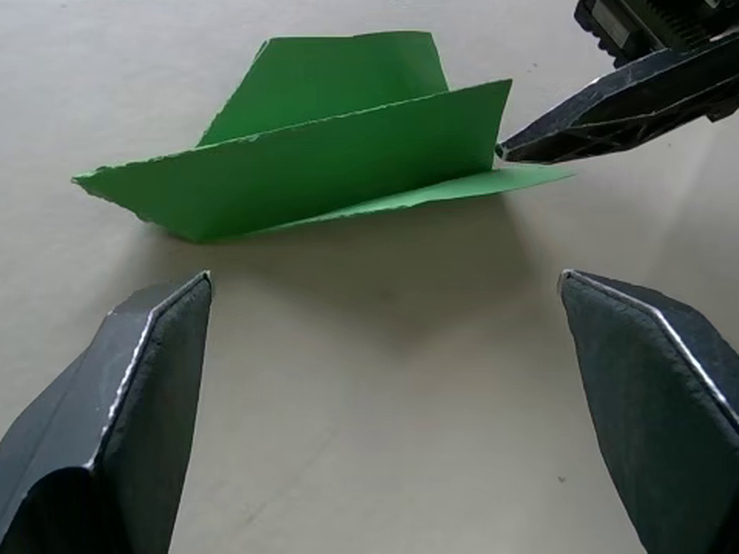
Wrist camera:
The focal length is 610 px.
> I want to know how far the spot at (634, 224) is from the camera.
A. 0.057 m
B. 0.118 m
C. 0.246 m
C
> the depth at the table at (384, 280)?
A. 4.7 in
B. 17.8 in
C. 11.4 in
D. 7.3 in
D
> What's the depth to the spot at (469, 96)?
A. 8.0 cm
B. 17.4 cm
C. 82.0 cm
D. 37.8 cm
B
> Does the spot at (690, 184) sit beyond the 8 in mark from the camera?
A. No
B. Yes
B
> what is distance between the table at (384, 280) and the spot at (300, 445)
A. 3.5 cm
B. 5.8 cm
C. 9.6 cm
B
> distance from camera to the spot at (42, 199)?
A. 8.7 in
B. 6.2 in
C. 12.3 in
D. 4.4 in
B
